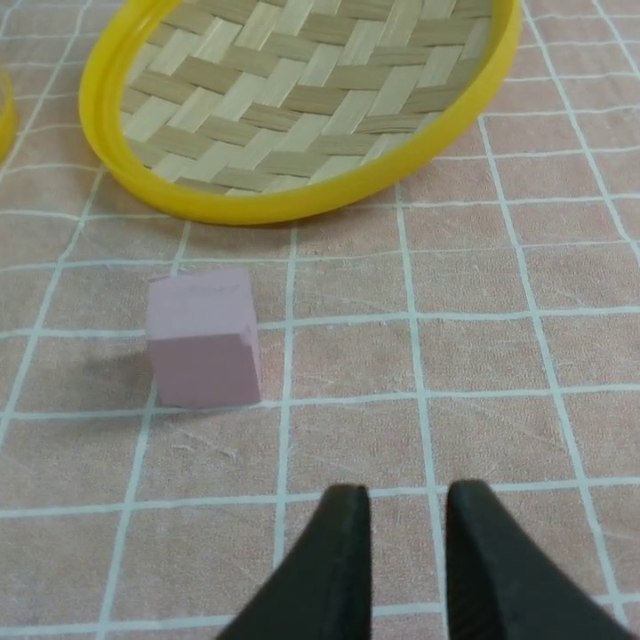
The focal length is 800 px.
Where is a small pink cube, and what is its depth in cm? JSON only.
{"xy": [203, 338], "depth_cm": 26.2}
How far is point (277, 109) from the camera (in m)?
0.41
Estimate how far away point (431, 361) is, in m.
0.30
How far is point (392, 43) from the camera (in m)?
0.40
